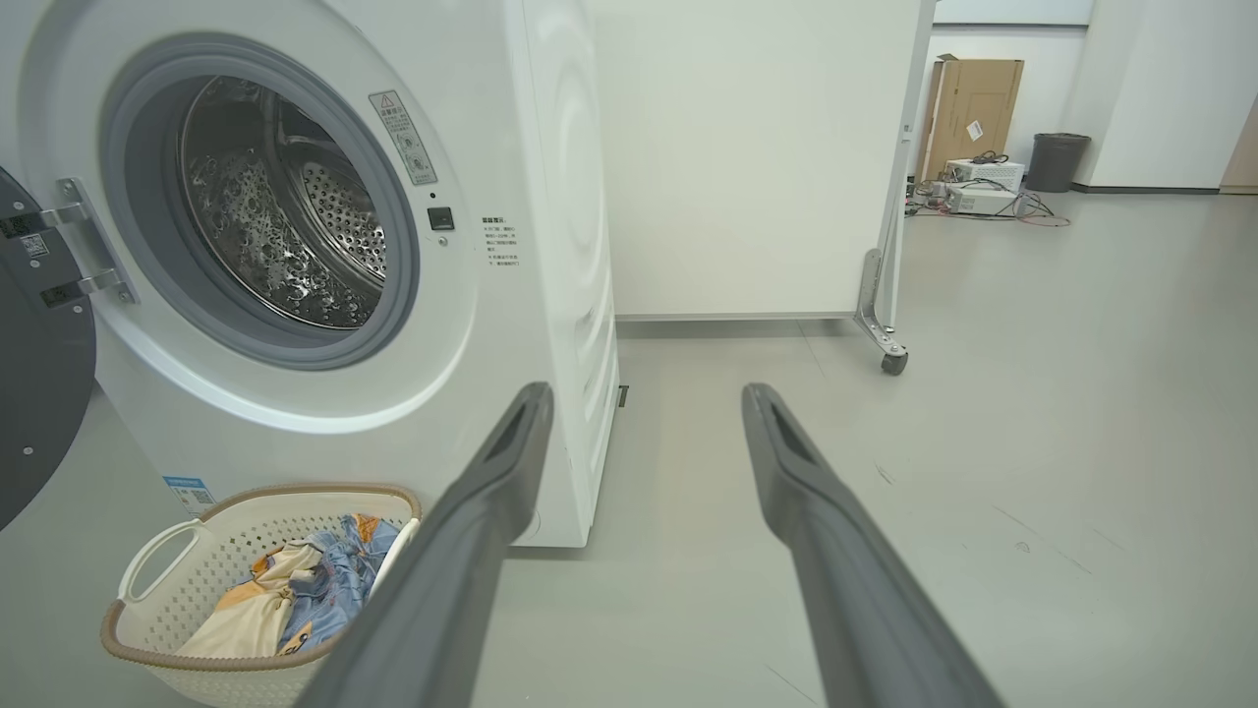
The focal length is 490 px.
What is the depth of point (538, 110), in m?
0.427
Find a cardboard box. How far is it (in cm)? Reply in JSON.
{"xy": [971, 82], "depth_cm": 242.2}
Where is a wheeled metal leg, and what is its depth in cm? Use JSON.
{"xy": [880, 332], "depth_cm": 108.4}
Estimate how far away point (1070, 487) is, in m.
0.722
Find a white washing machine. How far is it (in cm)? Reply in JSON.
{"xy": [325, 158], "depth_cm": 71.3}
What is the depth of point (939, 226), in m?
2.006
